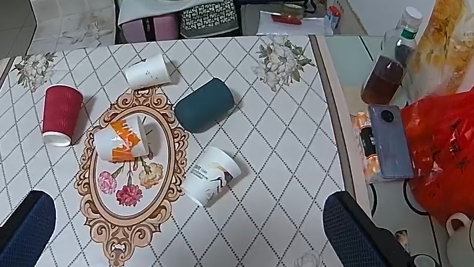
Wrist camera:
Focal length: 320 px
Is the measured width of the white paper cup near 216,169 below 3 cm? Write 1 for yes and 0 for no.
0

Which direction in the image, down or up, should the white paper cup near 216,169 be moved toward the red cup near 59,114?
up

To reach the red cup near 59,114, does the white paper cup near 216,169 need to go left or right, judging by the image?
left

